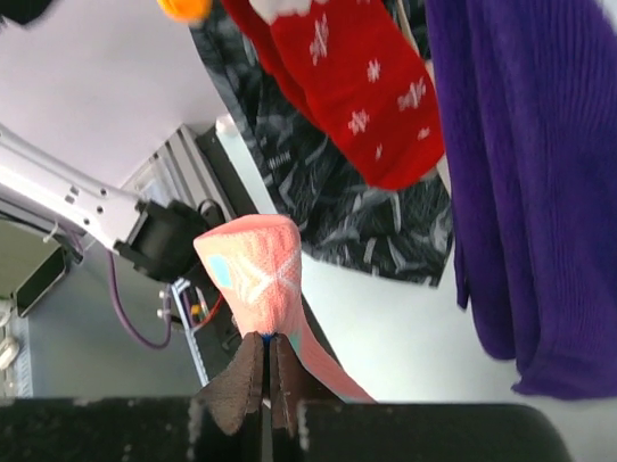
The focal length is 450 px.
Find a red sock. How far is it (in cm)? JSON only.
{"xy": [364, 81], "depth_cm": 26.8}
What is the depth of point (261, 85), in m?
0.33
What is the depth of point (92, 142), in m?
0.78
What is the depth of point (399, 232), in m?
0.42
